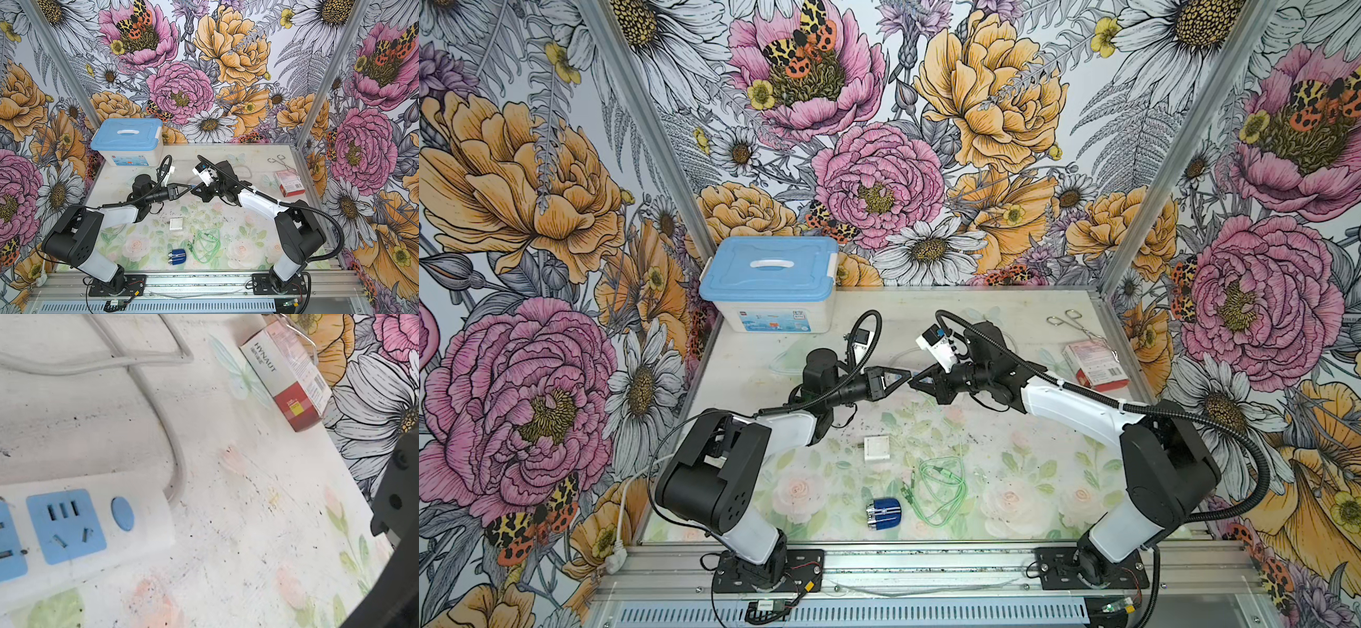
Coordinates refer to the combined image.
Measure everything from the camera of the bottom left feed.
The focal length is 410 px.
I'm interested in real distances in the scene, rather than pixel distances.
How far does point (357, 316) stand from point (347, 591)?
1.451 ft

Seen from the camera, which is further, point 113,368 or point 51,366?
point 113,368

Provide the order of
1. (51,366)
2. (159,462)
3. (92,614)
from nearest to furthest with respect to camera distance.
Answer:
(92,614) < (51,366) < (159,462)

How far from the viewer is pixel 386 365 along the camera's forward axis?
0.666 meters

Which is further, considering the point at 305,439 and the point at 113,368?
the point at 305,439

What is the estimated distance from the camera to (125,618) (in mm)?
272

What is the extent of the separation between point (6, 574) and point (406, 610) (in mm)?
172

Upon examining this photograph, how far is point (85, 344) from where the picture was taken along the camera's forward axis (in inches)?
13.77

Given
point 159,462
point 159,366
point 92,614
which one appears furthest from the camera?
point 159,366

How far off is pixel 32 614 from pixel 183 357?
0.249 meters

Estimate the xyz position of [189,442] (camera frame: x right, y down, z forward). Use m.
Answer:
(-0.014, -0.025, 0.387)

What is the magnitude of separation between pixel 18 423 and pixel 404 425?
1.979 feet

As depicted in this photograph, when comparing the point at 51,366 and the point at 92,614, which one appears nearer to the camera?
the point at 92,614

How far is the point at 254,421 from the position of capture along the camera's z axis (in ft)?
1.614

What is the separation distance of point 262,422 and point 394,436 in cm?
32.5

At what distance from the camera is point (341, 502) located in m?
0.575

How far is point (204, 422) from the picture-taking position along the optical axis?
41.5cm

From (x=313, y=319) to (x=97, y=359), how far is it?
1.585ft

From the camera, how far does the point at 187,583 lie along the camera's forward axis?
0.316m

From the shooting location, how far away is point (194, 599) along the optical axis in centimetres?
31.2

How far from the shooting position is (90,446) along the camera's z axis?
31.0 centimetres

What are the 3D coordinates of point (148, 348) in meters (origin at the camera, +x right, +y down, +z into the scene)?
(-0.052, -0.107, 0.406)

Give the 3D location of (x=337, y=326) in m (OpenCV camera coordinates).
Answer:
(0.227, -0.241, 0.694)
